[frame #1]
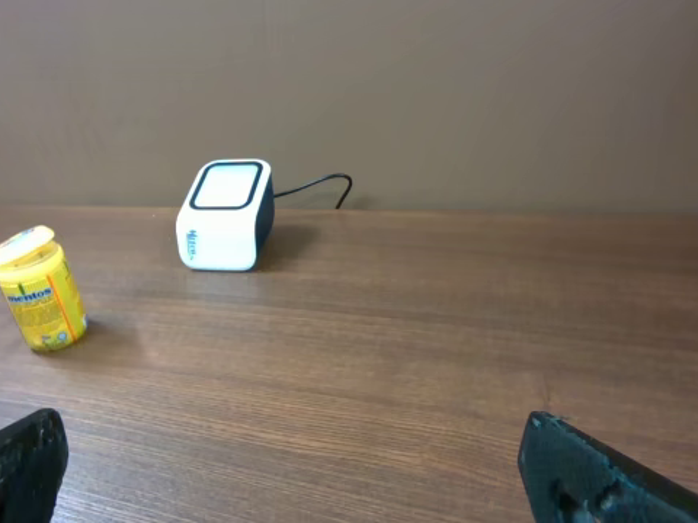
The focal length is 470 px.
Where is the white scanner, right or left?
Left
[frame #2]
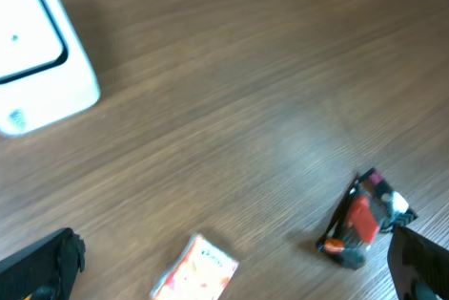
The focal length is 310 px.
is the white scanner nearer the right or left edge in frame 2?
Left
